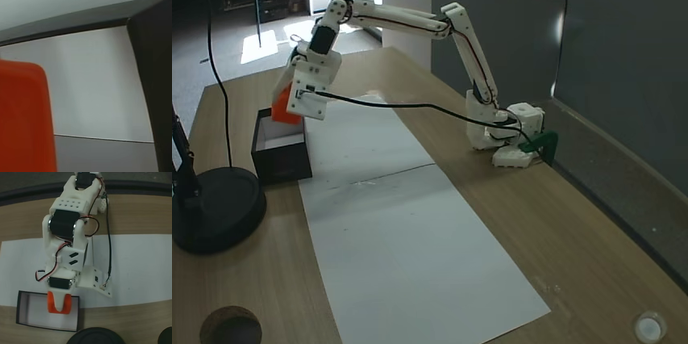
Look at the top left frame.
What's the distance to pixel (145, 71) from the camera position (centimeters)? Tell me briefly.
9.7 centimetres or so.
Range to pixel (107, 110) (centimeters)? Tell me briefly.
Maybe 18.7 centimetres.
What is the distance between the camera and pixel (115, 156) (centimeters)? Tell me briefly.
18.2 centimetres or so.
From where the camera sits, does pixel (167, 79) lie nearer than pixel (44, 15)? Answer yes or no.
yes
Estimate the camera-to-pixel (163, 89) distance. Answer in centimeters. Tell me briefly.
It's 11.1 centimetres away.
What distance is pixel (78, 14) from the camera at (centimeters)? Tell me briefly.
That's 14.7 centimetres.
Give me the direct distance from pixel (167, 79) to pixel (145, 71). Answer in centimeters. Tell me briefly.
Around 2.2 centimetres.
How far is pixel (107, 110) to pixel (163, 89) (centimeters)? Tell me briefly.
roughly 7.9 centimetres
